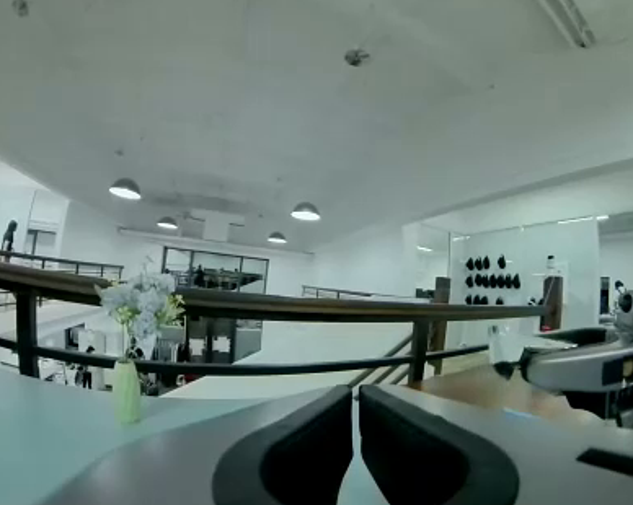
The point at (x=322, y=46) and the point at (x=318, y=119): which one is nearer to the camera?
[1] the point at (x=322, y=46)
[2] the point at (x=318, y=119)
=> 1
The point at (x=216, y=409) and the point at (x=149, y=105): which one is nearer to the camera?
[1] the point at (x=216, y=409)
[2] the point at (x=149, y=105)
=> 1
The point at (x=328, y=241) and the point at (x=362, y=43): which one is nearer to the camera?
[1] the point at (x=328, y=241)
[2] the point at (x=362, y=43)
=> 2
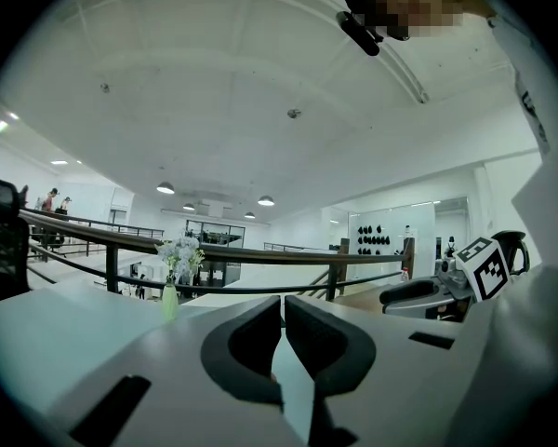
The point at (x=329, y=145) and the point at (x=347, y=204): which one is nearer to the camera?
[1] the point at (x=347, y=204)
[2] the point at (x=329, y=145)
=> 2
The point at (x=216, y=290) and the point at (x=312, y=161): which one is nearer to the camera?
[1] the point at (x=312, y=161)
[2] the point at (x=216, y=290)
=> 2
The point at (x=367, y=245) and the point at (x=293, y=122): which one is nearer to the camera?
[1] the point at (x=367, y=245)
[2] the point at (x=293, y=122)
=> 2
